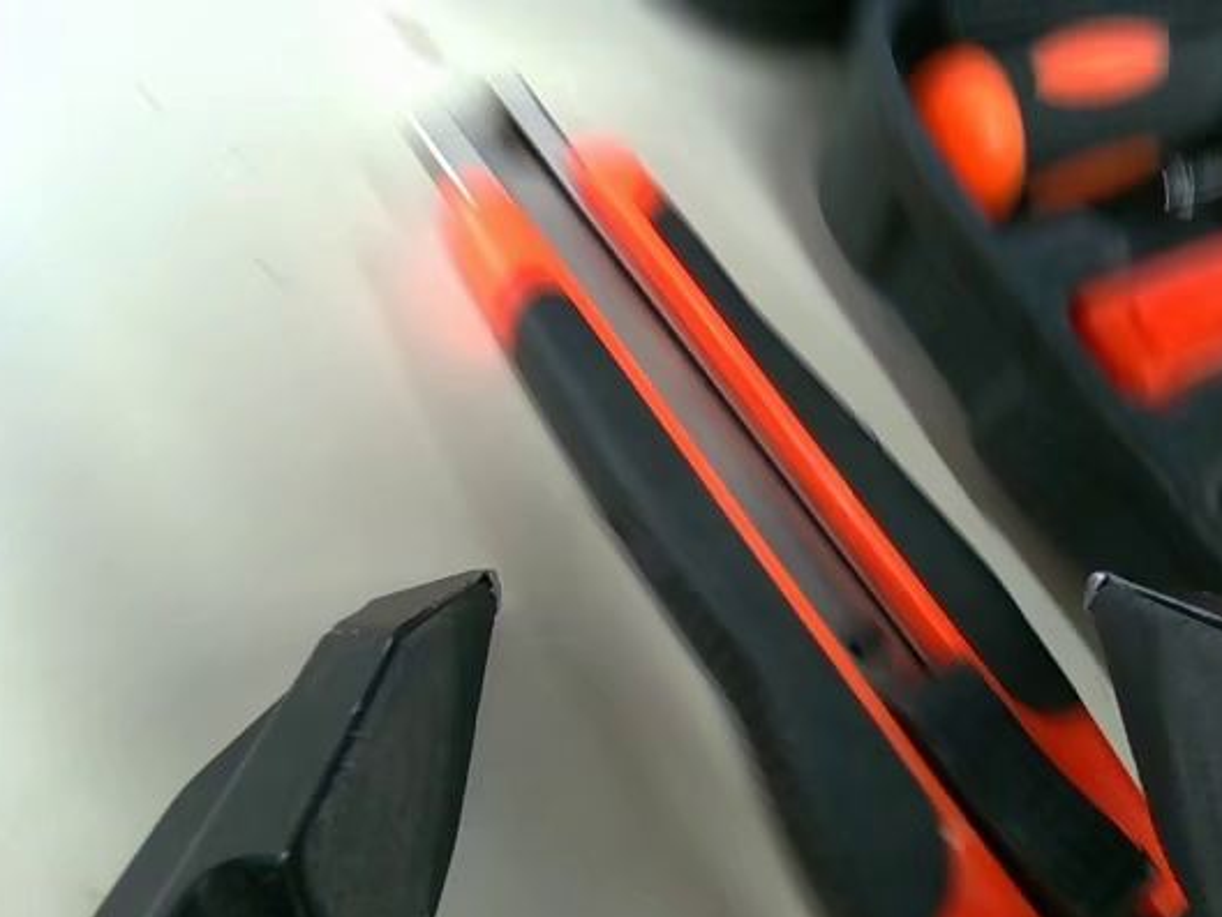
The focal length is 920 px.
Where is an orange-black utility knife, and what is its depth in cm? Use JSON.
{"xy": [969, 825], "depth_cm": 9.6}
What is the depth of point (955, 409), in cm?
13.6
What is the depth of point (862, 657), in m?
0.102
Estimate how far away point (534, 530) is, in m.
0.113
